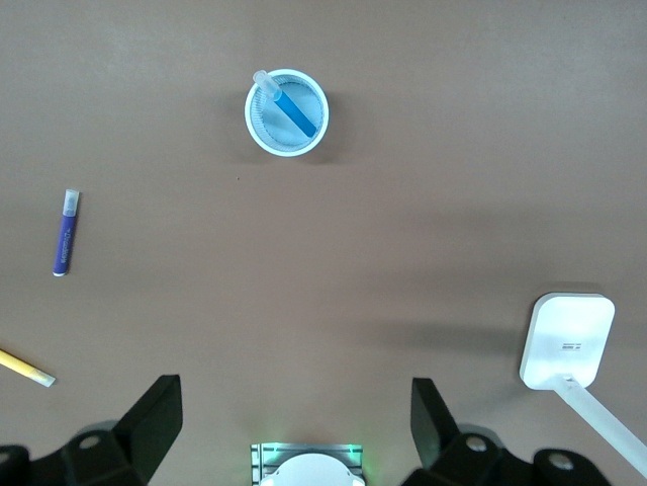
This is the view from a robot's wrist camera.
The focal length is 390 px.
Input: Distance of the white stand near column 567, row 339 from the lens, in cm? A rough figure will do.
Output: around 60 centimeters
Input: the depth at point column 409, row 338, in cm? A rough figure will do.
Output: around 61 centimeters
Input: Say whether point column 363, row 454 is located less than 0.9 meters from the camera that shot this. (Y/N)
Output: Y
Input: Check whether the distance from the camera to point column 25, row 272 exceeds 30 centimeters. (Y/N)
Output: Y
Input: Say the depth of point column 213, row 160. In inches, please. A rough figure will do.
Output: around 21 inches
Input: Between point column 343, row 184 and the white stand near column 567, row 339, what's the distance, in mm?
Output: around 421 millimeters
